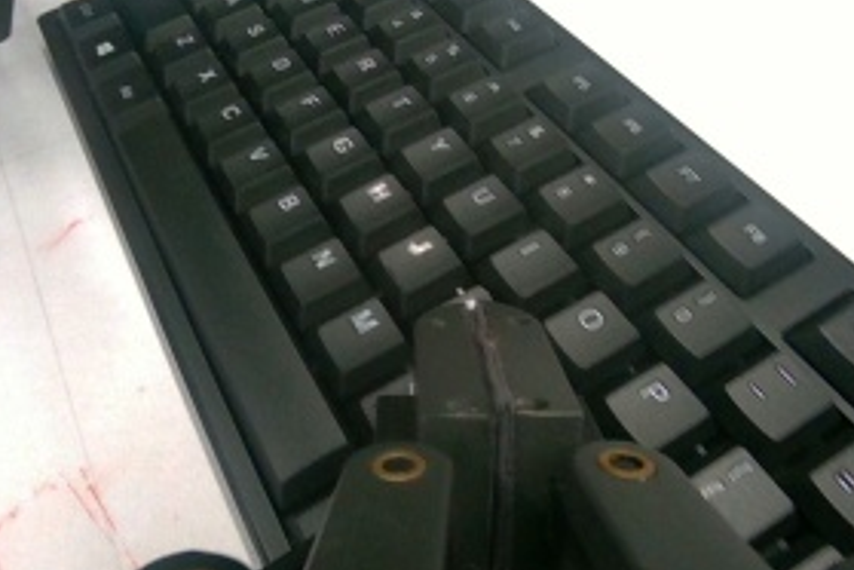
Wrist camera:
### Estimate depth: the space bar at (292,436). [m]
0.124 metres.

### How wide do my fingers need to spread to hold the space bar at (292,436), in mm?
15 millimetres.

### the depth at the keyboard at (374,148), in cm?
16.6 centimetres.

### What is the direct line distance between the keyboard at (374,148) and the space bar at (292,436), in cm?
7.8 centimetres.

